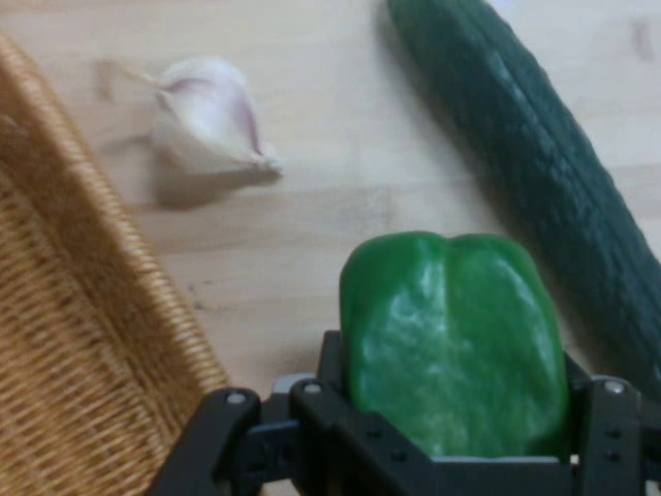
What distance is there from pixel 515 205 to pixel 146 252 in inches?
6.13

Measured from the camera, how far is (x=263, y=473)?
0.13 m

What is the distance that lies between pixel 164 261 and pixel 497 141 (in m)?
0.15

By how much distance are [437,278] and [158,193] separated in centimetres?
17.2

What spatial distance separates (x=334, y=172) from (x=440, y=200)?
0.164ft

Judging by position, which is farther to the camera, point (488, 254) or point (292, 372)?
point (292, 372)

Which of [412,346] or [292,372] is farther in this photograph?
[292,372]

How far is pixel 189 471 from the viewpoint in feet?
0.34

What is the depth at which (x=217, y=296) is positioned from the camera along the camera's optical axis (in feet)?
0.91

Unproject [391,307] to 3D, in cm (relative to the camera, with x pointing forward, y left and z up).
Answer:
(14.5, -1.4, -1.4)

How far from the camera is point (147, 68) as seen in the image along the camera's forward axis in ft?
0.95

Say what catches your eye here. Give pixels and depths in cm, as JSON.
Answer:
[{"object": "garlic bulb", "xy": [212, 118], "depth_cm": 24.8}, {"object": "green pepper", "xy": [449, 342], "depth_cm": 14.2}, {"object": "dark green cucumber", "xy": [527, 155], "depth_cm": 25.5}]

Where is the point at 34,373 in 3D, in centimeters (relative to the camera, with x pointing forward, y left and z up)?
(26.7, 12.6, -5.4)

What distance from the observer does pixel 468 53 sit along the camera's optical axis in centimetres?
26.0

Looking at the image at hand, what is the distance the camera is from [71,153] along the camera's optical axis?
20.9 centimetres

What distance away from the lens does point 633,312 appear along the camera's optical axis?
24.8cm

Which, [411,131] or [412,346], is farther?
[411,131]

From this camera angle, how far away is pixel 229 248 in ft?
0.92
